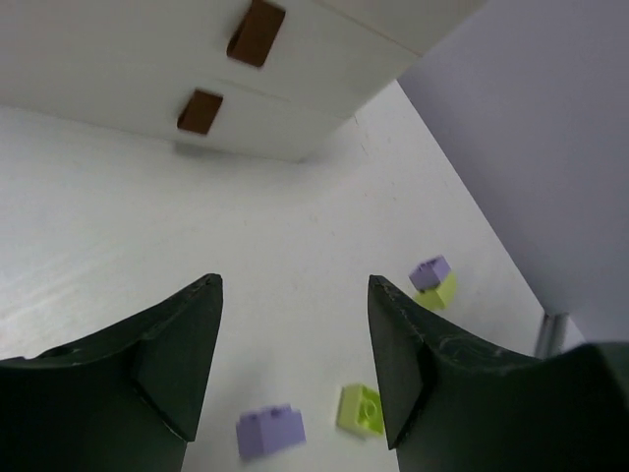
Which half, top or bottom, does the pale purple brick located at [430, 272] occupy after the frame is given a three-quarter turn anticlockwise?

bottom

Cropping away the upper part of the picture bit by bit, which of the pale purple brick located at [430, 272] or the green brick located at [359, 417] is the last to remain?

the green brick

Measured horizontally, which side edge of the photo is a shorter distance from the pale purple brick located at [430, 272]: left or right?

right

